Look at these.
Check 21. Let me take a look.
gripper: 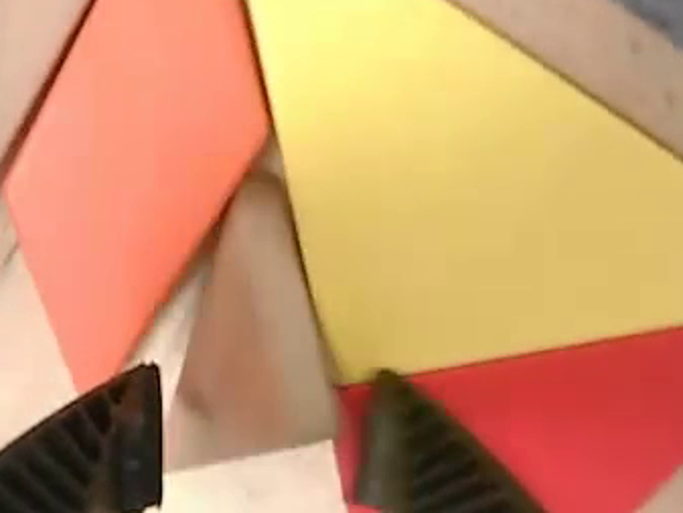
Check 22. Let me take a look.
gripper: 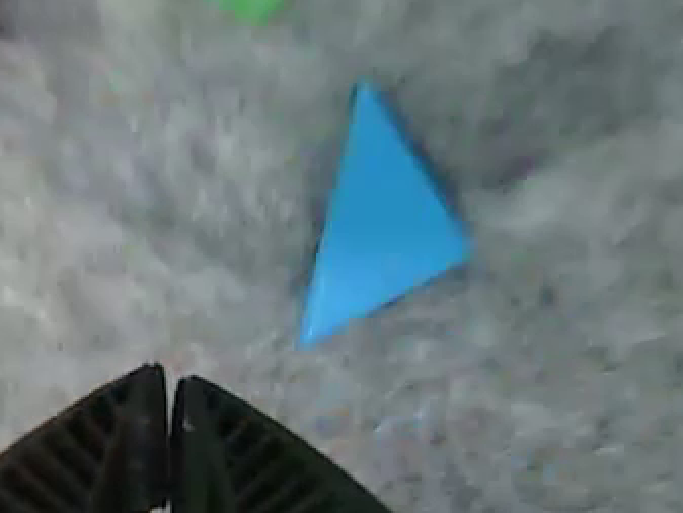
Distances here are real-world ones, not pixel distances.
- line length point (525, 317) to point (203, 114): 3 in
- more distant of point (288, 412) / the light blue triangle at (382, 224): point (288, 412)
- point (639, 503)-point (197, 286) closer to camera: point (197, 286)
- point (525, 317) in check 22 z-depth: 7 in
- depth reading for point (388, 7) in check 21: 4 in
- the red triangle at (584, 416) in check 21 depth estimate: 5 in
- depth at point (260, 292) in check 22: 7 in
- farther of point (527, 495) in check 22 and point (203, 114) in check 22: point (527, 495) in check 22
